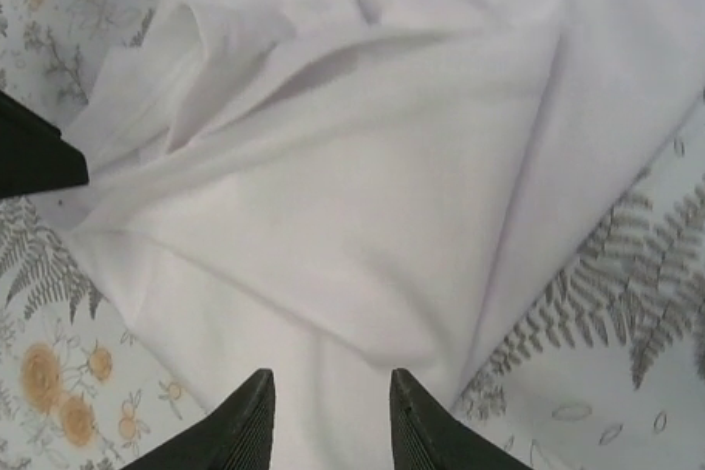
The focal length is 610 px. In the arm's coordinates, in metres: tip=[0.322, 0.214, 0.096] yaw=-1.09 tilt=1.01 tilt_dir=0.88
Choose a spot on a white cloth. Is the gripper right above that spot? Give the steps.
White cloth: pixel (306, 143)
Going straight down, the gripper lands at: (450, 362)
Gap right in the image ≈ -0.057 m
Gap up in the image ≈ 0.085 m
Image right, in the arm's axes = (cos(yaw), sin(yaw)) = (cos(-1.09), sin(-1.09)) = (0.462, -0.887)
Image up, in the arm's axes = (-sin(yaw), cos(yaw)) = (0.887, 0.462)
Move = gap right * image right + gap up * image up = -0.057 * (0.462, -0.887) + 0.085 * (0.887, 0.462) = (0.049, 0.090) m
Goal = tip + move = (0.322, 0.214) + (0.049, 0.090) = (0.371, 0.304) m
Distance to move = sqrt(0.049^2 + 0.090^2) = 0.102 m
Lined up (within 0.02 m)? 0.102 >= 0.02, so no
